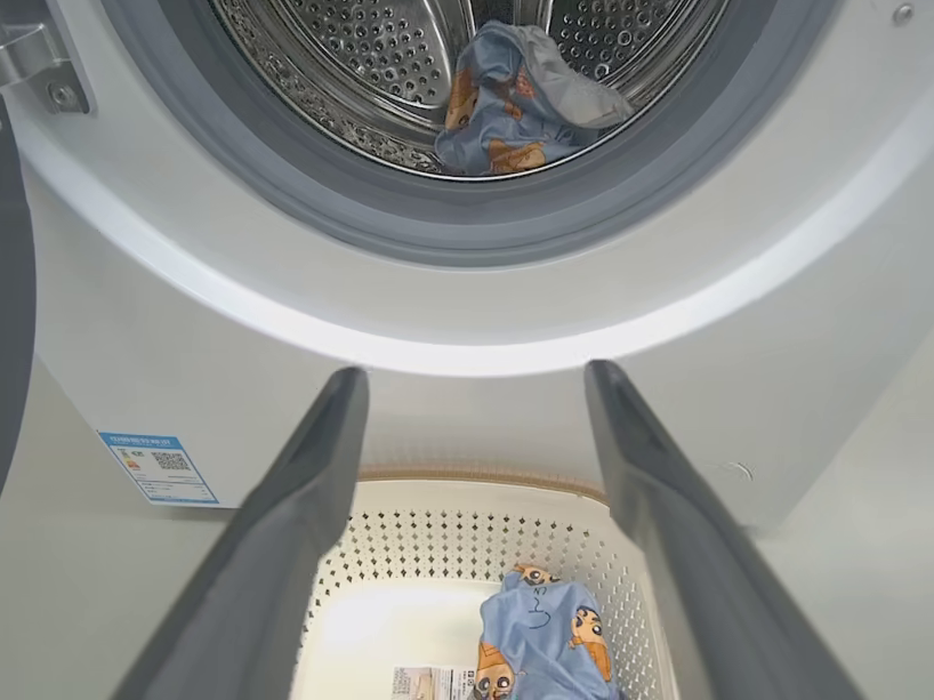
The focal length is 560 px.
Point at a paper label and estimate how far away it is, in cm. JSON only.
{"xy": [151, 456], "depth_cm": 44.0}
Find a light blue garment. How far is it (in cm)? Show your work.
Pixel: (541, 616)
Opposite edges: (482, 635), (600, 635)
Apparent size = 600 - 482 = 118 px
Actual size ~ 8.2 cm
Distance from the camera = focal length * actual size / apparent size = 560 * 8.2 / 118 = 38.9 cm
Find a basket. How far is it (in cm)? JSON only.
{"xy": [435, 538], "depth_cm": 44.6}
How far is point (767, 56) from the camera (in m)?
0.253
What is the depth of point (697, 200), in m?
0.303
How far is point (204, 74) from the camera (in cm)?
27.3
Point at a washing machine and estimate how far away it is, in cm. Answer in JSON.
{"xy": [105, 73], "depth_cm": 26.5}
